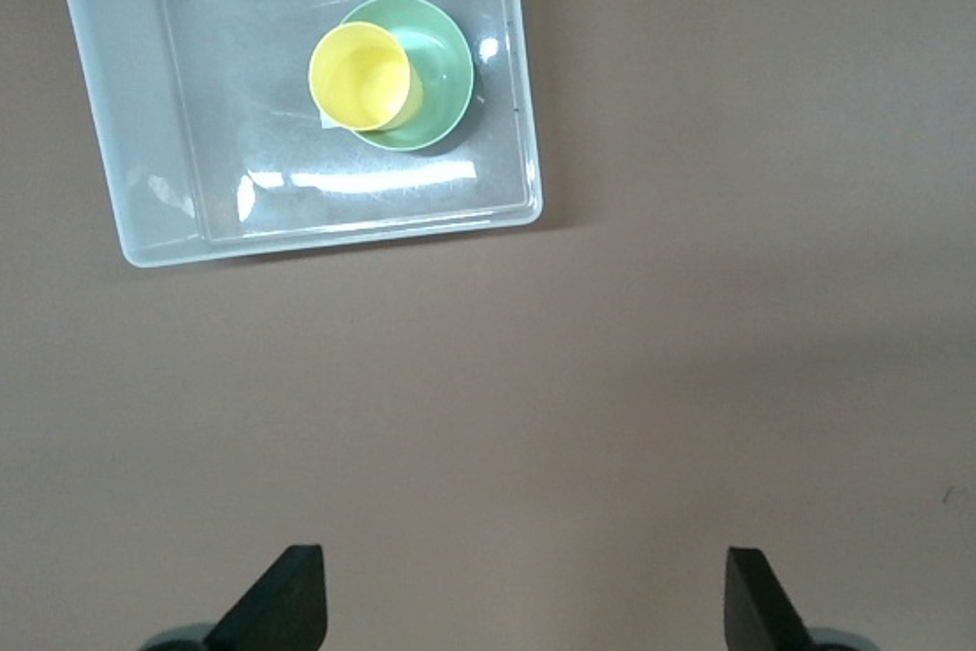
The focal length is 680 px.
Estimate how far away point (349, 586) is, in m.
0.666
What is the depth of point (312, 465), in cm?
64.4
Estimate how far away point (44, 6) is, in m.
0.574
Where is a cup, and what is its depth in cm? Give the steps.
Pixel: (361, 78)
Edge pixels: (323, 39), (397, 113)
Apparent size = √((397 − 323)² + (113 − 39)²) = 105 px
Physical size ≈ 7.7 cm
Distance = focal length × physical size / apparent size = 680 × 7.7 / 105 = 49.9 cm
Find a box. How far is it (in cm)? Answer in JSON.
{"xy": [106, 111], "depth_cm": 50.4}
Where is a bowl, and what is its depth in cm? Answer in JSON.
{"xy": [440, 71], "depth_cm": 58.7}
